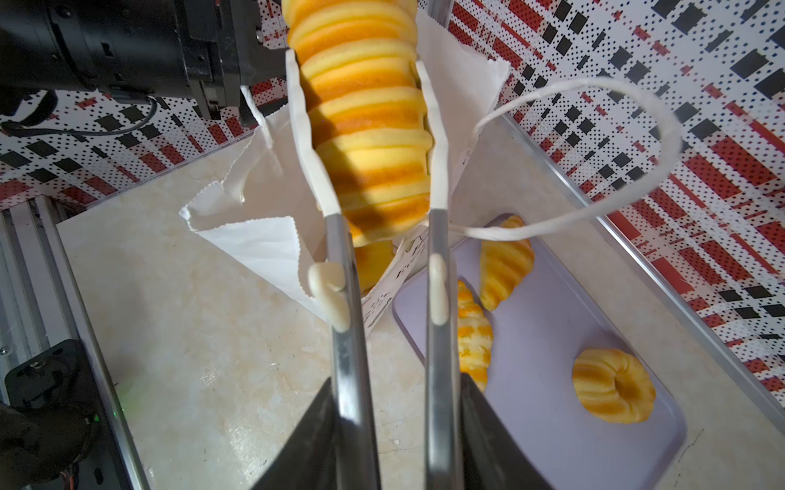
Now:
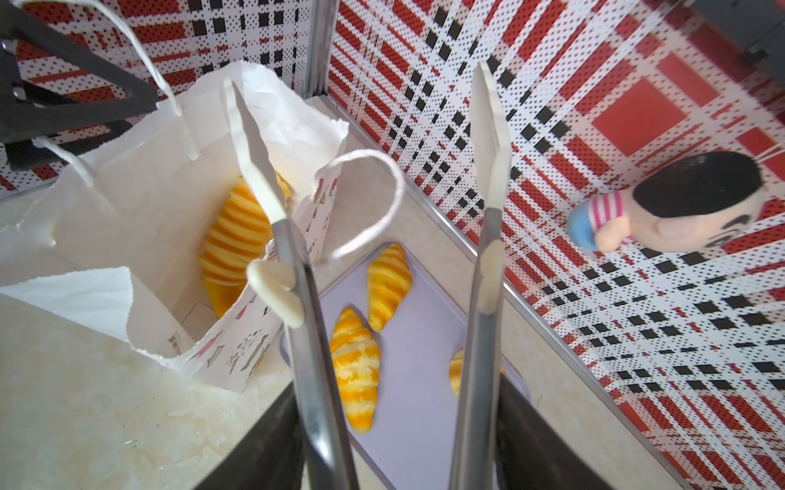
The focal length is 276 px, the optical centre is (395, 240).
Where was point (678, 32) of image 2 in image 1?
out of view
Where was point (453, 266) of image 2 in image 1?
[584, 248]
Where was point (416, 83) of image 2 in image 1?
[561, 19]
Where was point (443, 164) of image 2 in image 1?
[584, 122]
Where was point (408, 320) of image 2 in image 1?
[526, 303]
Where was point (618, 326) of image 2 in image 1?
out of view
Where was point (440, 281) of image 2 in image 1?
[568, 265]
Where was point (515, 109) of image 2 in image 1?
[728, 32]
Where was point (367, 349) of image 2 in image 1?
[480, 327]
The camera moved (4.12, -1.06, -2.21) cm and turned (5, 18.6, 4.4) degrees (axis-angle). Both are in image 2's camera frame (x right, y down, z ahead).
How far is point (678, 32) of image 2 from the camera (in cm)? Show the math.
In image 1: out of view, so can't triangulate
Depth by eye ≈ 29.3 cm
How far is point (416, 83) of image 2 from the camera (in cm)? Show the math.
In image 1: (561, 19)
Lens distortion: small, but non-square pixels can throw off triangulation
Depth by eye ≈ 52.7 cm
